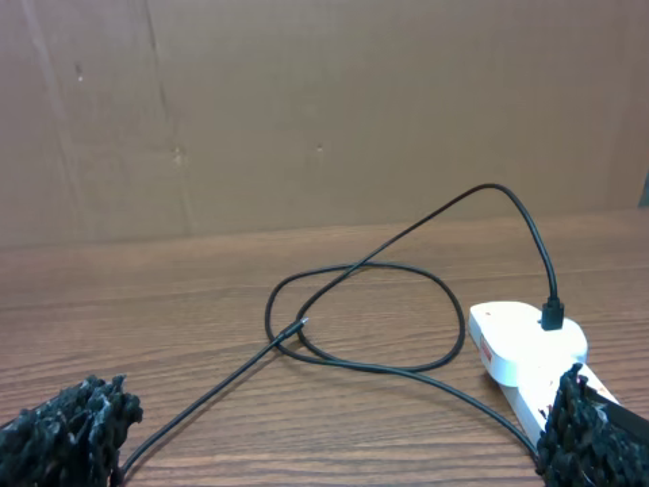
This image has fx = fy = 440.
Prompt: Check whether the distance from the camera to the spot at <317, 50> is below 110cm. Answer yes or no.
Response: yes

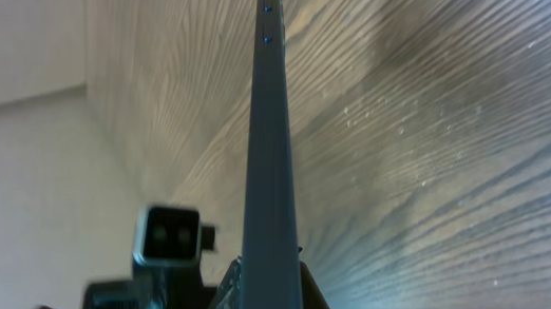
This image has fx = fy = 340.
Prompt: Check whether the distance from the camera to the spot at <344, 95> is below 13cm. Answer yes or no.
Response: no

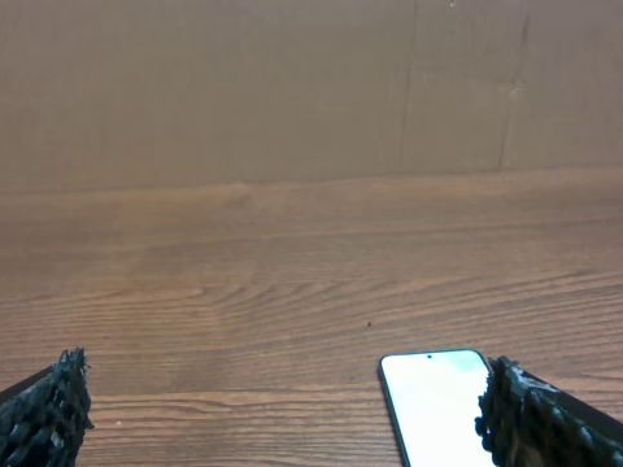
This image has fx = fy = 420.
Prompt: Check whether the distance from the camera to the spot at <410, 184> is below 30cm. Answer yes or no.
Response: no

